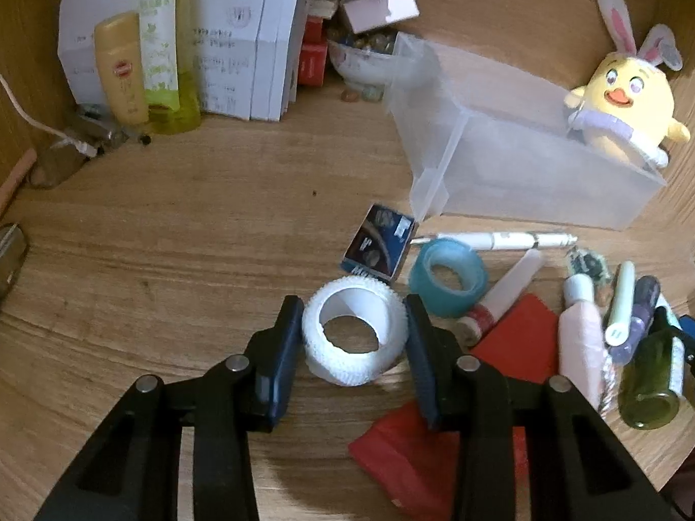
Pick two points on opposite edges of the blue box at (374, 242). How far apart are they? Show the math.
Actual span ~ 3.0 cm
Opposite edges: (355, 234), (406, 256)
Apparent span = sqrt((406 - 355)**2 + (256 - 234)**2) = 56 px
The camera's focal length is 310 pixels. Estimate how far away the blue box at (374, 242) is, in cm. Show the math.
Depth = focal length * actual span / apparent span = 310 * 3.0 / 56 = 16.6 cm
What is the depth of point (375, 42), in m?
0.264
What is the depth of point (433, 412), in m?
0.064
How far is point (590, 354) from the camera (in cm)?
11.6
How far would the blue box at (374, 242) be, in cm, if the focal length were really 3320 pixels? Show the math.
Depth = focal length * actual span / apparent span = 3320 * 3.0 / 56 = 177.9 cm
